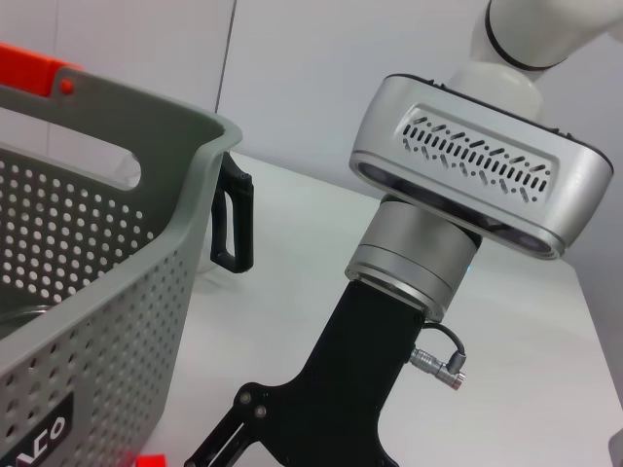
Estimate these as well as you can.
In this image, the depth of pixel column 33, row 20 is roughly 0.531m.
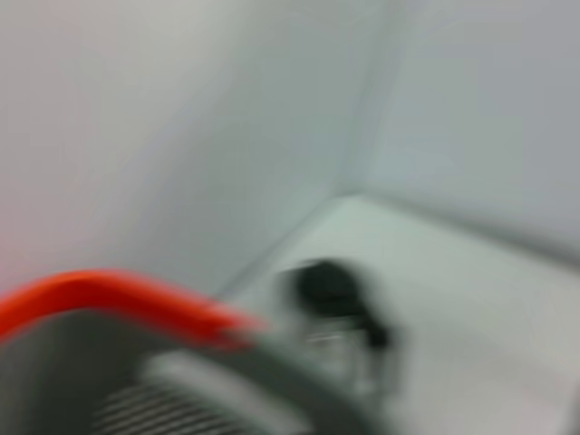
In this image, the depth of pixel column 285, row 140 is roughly 0.600m.
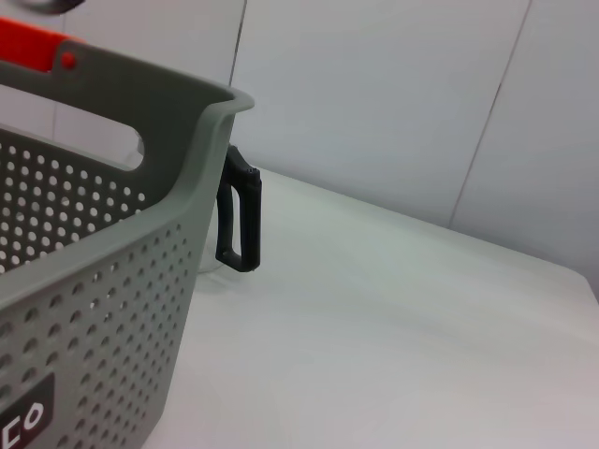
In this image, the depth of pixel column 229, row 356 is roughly 0.419m.
